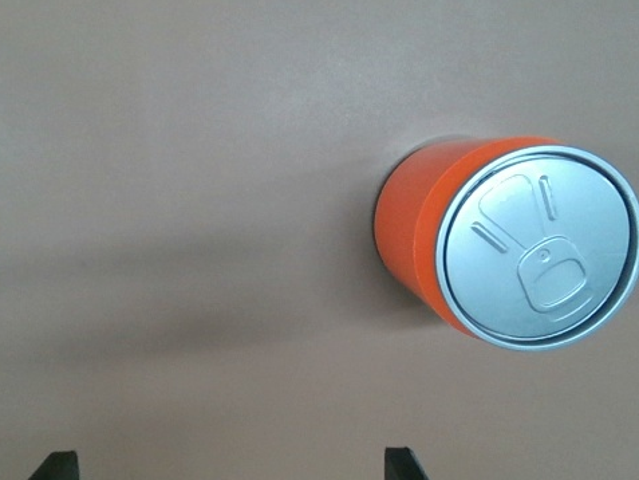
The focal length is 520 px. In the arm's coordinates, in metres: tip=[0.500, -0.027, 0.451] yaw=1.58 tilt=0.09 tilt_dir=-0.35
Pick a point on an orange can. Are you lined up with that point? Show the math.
Orange can: pixel (515, 235)
Going straight down, the gripper lands at: (266, 240)
Gap right in the picture ≈ 0.202 m
Gap up in the picture ≈ 0.033 m
Picture right, in the arm's axes = (cos(yaw), sin(yaw)) = (cos(1.58), sin(1.58)) = (-0.009, 1.000)
Picture up, in the arm's axes = (-sin(yaw), cos(yaw)) = (-1.000, -0.009)
Move = gap right · picture right + gap up · picture up = 0.202 · (-0.009, 1.000) + 0.033 · (-1.000, -0.009) = (-0.035, 0.202) m
Goal = tip + move = (0.500, -0.027) + (-0.035, 0.202) = (0.465, 0.175) m
Distance to move = √((-0.035)² + 0.202²) = 0.205 m
Lined up (within 0.02 m)? 0.205 ≥ 0.02, so no
